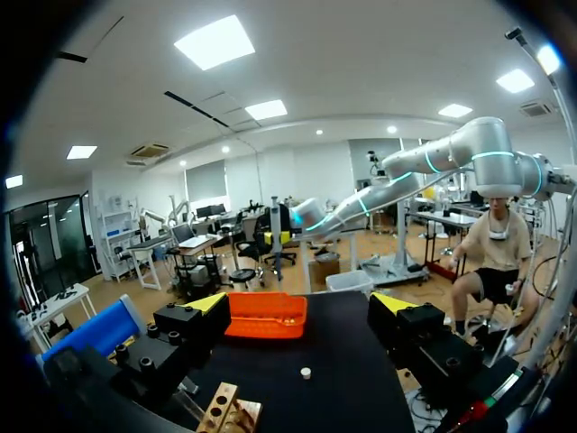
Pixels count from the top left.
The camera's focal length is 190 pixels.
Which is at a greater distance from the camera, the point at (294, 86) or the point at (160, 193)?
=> The point at (160, 193)
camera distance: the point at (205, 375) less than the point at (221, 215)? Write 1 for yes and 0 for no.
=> 1
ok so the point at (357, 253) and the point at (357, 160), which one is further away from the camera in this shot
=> The point at (357, 160)
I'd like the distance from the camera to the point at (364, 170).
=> Roughly 5.03 m
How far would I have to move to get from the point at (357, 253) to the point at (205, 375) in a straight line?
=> Roughly 3.12 m
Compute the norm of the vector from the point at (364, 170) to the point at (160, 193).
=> Roughly 6.02 m
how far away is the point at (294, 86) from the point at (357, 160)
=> Roughly 3.39 m
